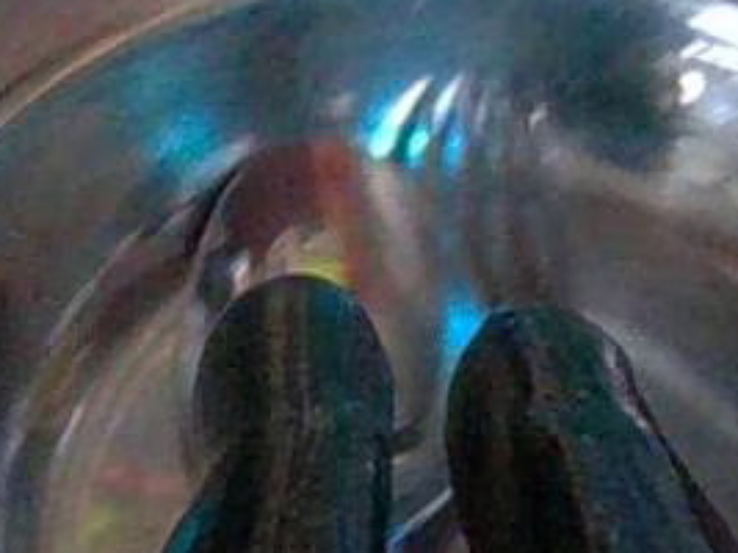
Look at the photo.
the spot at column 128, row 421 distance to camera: 15.1 cm
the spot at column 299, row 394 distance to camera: 8.3 cm
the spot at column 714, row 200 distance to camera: 17.6 cm
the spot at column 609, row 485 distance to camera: 7.3 cm
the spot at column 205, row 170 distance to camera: 16.5 cm
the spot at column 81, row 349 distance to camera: 15.3 cm
